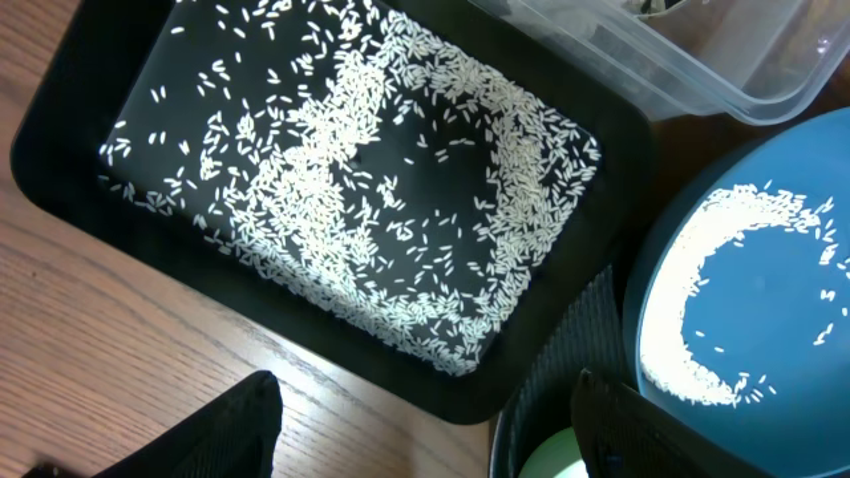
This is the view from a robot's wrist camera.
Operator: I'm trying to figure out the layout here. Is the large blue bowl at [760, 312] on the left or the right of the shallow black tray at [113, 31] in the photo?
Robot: right
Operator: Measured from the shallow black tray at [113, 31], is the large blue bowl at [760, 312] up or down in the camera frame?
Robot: down
